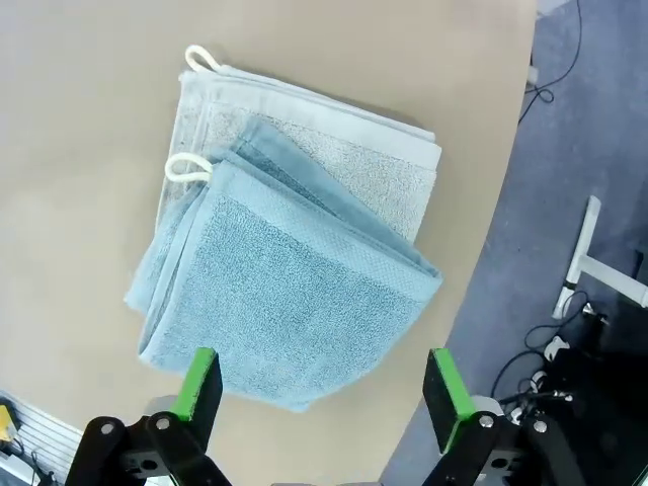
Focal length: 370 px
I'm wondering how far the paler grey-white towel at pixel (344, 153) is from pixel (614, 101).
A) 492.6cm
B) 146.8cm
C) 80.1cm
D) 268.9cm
B
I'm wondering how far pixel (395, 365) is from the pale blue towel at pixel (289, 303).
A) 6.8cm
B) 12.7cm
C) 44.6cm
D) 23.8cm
B
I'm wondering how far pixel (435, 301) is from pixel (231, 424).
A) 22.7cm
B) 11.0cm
A
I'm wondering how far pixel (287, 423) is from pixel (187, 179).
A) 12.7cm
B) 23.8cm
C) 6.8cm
B
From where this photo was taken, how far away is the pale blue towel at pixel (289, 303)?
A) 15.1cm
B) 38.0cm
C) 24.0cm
C
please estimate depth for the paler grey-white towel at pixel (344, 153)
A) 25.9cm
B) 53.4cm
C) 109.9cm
A
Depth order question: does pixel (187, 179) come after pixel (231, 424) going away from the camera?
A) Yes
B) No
B
